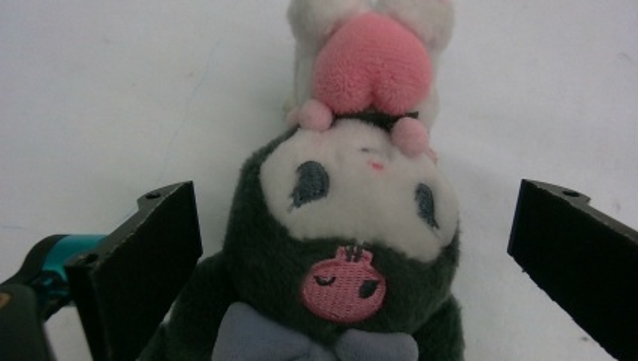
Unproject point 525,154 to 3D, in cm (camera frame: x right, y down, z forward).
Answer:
(8.3, -1.0, 13.0)

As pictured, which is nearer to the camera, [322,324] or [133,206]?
[322,324]

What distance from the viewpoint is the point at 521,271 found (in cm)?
12.2

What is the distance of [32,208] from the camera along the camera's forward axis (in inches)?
4.81

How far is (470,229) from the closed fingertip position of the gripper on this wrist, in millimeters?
51

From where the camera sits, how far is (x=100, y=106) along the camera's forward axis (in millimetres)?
130

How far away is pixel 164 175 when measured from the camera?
125mm

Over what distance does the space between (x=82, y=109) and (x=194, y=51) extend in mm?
50

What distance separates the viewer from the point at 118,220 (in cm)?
12.2

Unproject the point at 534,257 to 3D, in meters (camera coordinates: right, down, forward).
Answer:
(0.056, 0.020, 0.085)

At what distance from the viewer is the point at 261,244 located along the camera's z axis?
0.07 metres

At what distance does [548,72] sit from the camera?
0.14 m

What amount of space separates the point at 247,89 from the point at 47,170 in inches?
3.27

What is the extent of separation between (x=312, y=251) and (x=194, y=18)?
0.390ft

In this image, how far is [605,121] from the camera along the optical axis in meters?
0.13

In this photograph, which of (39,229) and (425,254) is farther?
(39,229)

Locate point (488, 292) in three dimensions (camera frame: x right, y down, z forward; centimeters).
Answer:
(6.2, 4.2, 12.0)

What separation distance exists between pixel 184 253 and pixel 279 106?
0.231 ft

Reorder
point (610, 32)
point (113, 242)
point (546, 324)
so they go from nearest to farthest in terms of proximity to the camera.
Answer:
point (113, 242), point (546, 324), point (610, 32)

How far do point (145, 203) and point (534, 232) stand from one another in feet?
0.32

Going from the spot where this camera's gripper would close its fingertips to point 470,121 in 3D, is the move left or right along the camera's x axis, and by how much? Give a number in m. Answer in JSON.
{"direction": "right", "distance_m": 0.052}

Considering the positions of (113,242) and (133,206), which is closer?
(113,242)

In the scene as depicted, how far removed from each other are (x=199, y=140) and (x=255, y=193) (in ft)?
0.21

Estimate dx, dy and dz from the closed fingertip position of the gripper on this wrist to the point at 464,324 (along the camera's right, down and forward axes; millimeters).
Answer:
(44, 46, 5)

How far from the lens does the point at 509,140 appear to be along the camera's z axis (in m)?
0.13

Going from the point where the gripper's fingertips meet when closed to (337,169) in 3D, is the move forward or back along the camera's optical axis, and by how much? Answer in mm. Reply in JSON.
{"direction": "back", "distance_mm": 38}

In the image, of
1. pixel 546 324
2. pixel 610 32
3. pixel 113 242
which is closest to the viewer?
pixel 113 242
